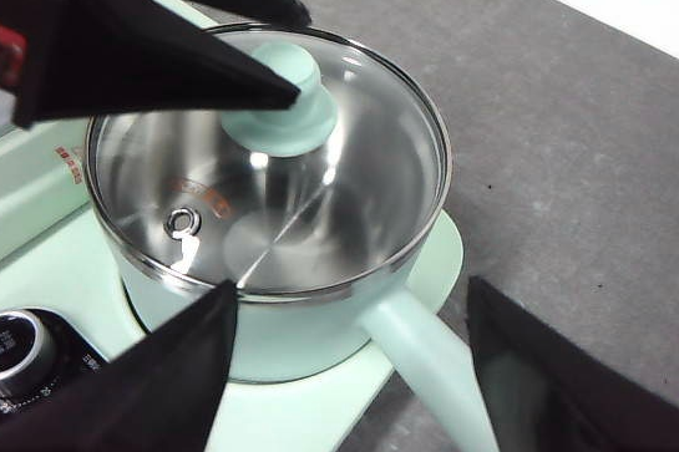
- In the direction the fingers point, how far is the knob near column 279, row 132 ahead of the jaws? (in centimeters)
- 10.9 cm forward.
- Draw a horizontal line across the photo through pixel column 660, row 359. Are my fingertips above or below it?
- The fingertips appear above pixel column 660, row 359 in the photo.
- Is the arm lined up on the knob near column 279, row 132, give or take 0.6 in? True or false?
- false
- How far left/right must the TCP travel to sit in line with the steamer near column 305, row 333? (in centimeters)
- 1.9 cm left to line up with the steamer near column 305, row 333.
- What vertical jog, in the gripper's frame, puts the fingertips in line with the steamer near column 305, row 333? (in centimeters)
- The up/down move of the end effector in its own frame that lines it up with the steamer near column 305, row 333 is 7.4 cm down.
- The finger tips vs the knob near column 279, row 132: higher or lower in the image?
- In the image, the finger tips appear lower than the knob near column 279, row 132.
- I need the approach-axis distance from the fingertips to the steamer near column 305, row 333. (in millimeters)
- Close to 82 mm.
